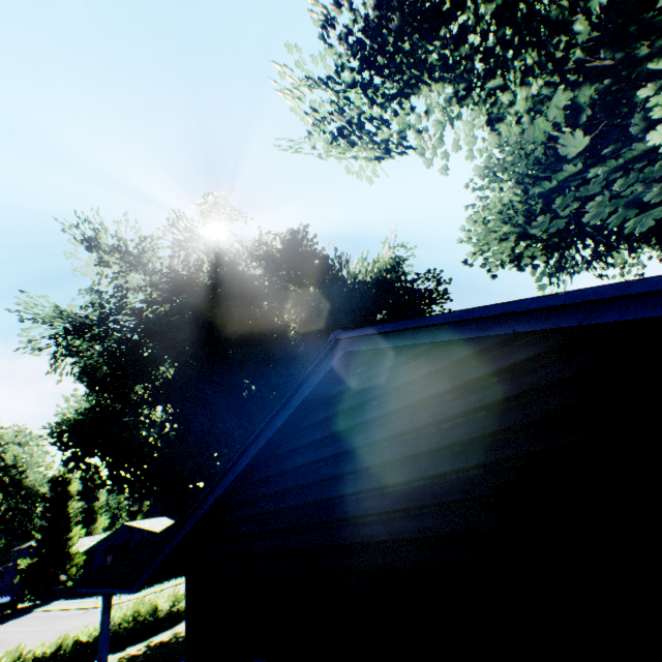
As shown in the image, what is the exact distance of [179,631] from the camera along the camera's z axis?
16328 millimetres

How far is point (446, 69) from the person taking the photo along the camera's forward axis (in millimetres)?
6562

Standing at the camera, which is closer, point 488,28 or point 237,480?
point 237,480

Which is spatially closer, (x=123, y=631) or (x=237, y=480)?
(x=237, y=480)

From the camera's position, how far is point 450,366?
3193mm

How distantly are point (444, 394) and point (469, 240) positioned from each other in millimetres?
12213

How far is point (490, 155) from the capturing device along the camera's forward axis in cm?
1561

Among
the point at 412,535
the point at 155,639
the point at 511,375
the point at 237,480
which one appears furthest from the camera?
the point at 155,639

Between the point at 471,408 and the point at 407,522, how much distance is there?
4.24 ft

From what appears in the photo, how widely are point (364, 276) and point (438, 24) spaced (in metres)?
13.5

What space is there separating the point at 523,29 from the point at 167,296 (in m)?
19.9

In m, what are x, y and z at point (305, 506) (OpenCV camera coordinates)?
(-0.32, 2.21, 4.18)

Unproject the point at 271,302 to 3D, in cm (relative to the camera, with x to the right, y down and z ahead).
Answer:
(-373, -178, 2073)

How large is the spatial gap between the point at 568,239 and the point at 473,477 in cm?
1087

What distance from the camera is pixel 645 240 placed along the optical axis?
1282cm

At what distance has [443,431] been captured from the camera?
10.2ft

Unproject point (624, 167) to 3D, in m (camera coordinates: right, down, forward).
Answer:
(7.44, -4.16, 8.40)

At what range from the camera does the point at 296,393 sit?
392 cm

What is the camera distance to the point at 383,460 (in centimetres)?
352

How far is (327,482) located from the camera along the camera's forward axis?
4.00 meters

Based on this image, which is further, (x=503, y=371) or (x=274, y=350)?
(x=274, y=350)

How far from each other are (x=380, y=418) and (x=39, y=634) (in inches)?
1339

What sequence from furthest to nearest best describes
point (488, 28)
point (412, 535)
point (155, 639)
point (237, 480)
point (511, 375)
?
point (155, 639) → point (488, 28) → point (237, 480) → point (412, 535) → point (511, 375)
